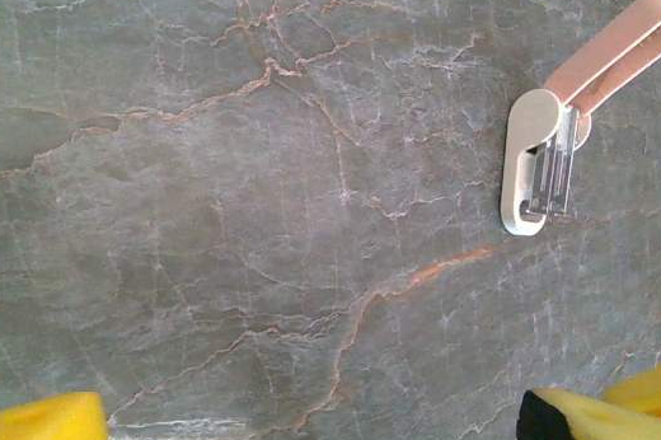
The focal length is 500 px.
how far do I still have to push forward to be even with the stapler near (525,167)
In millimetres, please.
approximately 154 mm
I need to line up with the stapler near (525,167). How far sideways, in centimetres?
right: 9.9 cm
